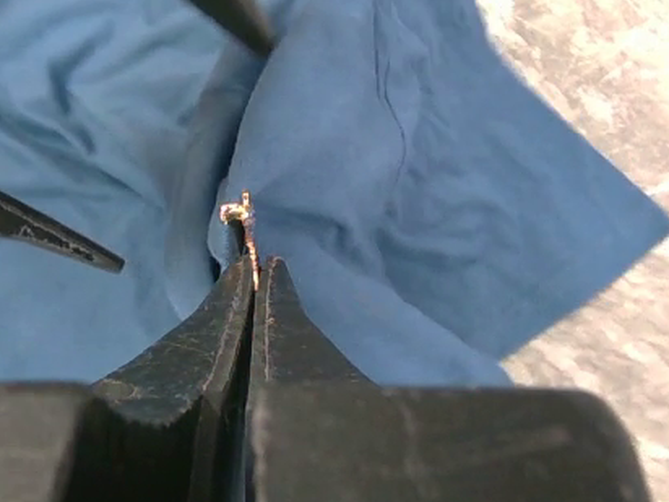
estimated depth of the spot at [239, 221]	154 mm
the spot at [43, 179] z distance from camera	373 mm
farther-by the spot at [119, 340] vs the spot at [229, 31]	155 mm
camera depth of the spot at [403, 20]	327 mm
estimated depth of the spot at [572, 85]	341 mm
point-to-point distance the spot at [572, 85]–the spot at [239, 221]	252 mm
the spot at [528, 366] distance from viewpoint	340 mm
